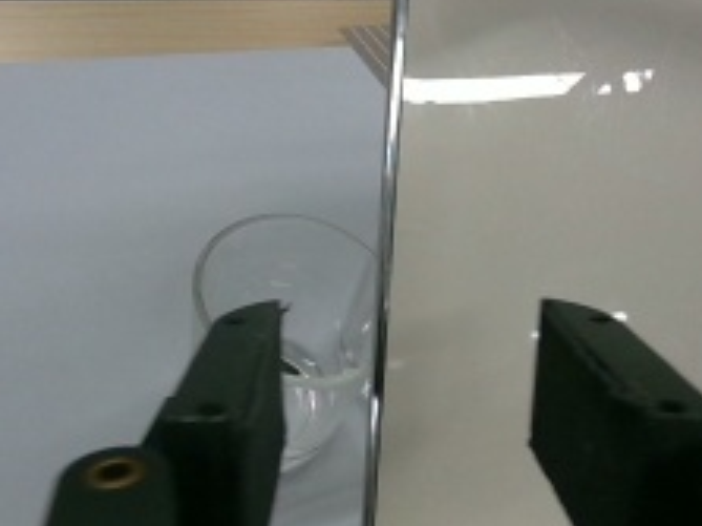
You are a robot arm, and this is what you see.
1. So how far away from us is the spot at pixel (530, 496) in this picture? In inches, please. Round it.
6
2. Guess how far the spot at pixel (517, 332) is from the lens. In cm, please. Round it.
16
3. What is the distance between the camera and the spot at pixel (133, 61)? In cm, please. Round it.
42
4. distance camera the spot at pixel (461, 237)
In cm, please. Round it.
16
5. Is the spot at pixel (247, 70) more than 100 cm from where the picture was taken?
nope
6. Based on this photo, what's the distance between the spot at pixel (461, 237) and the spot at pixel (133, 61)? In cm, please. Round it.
33
